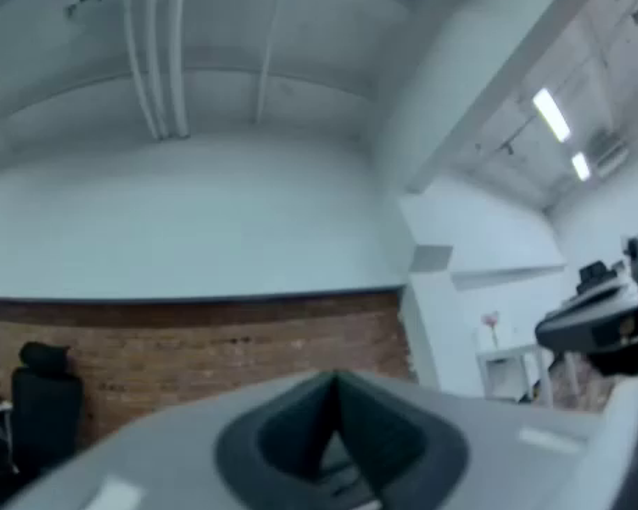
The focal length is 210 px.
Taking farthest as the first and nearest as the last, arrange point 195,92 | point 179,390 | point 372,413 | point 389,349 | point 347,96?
point 347,96 > point 195,92 > point 389,349 > point 179,390 > point 372,413

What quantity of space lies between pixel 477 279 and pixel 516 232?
59.02 inches

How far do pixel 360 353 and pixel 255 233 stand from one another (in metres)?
0.971

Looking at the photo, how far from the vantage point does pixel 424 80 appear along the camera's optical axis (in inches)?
48.11

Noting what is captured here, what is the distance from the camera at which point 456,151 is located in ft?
4.088

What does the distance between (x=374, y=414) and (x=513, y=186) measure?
15.017ft

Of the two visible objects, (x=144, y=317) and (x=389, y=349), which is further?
(x=389, y=349)

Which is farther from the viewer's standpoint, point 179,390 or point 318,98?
point 318,98

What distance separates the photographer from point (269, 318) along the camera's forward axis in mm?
1153

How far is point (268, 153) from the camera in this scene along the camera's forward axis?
5.363 feet

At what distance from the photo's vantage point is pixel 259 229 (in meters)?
1.264

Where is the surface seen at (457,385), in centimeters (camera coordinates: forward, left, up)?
(100.3, -85.8, -80.9)

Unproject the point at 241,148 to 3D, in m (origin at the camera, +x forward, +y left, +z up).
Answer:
(1.593, 0.643, 0.885)

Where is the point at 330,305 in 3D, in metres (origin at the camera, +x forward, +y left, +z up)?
(1.282, -0.073, -0.320)

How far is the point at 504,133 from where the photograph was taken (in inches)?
75.82

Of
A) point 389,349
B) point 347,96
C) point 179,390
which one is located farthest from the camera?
point 347,96

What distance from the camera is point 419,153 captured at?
1362 millimetres

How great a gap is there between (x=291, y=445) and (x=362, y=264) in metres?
1.314

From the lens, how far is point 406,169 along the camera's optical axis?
4.956ft

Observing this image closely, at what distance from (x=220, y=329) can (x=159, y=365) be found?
0.389 metres

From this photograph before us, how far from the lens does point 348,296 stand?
1349mm

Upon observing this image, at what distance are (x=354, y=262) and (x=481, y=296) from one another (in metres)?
1.442

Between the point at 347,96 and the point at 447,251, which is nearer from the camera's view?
the point at 447,251
